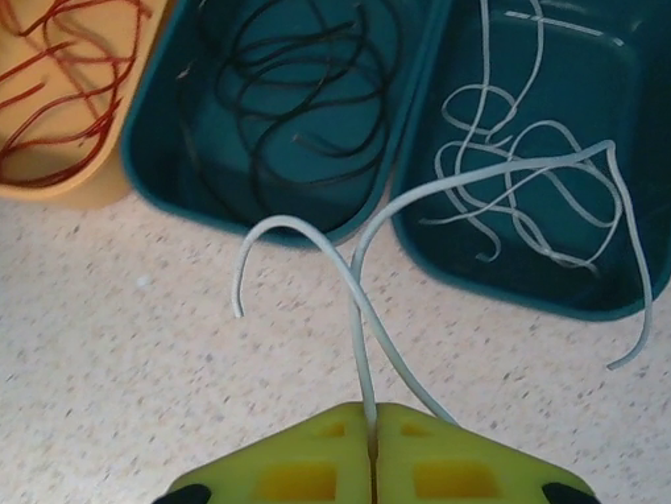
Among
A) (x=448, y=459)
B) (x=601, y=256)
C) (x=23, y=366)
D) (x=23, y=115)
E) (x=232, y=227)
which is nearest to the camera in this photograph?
(x=448, y=459)

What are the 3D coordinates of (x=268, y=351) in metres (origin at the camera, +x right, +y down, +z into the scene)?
(-0.044, 0.066, 0.346)

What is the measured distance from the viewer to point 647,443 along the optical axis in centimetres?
31.3

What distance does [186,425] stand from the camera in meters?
0.340

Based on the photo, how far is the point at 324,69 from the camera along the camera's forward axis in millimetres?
386

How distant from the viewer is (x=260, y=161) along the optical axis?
372 millimetres

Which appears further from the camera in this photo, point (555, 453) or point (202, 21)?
point (202, 21)

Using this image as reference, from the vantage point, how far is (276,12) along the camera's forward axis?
0.400 m

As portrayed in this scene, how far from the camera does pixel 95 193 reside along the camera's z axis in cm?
34.2

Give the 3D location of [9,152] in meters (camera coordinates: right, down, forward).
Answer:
(-0.238, -0.073, 0.387)

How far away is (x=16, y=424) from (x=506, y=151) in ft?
1.239

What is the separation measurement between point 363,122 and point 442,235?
3.99 inches

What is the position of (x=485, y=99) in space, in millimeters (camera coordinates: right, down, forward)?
(111, -112, 370)

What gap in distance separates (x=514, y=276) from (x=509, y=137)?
101 mm

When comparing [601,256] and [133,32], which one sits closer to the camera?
[601,256]

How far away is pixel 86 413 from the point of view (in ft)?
1.138

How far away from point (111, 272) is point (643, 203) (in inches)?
14.08

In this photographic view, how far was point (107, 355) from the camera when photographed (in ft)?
1.164

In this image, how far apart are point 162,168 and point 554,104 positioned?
280 millimetres

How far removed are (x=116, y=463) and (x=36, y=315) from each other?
0.115m

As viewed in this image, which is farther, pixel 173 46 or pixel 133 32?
pixel 133 32

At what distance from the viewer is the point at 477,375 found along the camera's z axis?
13.05 inches

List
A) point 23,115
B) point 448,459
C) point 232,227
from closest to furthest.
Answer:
point 448,459, point 232,227, point 23,115
